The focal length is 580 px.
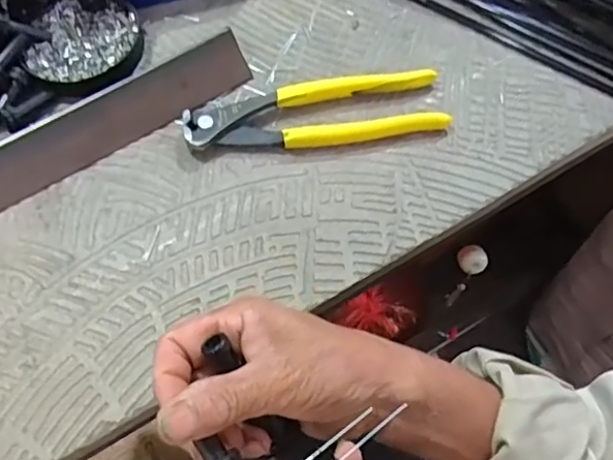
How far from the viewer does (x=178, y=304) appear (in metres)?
0.324

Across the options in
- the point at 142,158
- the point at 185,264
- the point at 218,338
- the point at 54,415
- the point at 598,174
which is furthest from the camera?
the point at 598,174

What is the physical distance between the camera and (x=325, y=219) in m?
0.348

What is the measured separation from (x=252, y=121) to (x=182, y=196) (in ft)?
0.233

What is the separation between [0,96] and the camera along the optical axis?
38.2cm

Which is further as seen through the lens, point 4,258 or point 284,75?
point 284,75

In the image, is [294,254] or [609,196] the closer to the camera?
[294,254]

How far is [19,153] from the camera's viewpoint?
349 millimetres

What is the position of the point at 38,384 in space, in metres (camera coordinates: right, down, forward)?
(-0.143, 0.082, 0.305)

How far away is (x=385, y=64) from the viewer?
409 millimetres

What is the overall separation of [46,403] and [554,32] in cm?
40.3

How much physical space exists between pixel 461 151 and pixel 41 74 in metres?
0.283

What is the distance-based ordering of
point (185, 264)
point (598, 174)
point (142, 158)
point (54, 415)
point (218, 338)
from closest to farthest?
point (218, 338)
point (54, 415)
point (185, 264)
point (142, 158)
point (598, 174)

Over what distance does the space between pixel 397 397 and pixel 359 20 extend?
0.281m

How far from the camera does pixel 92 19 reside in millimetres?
420

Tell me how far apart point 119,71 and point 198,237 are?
14.4cm

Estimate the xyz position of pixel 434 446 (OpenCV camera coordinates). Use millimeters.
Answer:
(61, 104, 281)

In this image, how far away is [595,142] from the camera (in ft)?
1.251

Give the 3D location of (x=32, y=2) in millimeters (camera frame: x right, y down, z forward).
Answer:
(-193, -160, 406)

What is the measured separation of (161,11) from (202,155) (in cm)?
13.5

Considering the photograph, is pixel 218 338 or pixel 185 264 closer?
pixel 218 338

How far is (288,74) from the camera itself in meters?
0.403

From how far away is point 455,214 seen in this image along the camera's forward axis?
350 millimetres
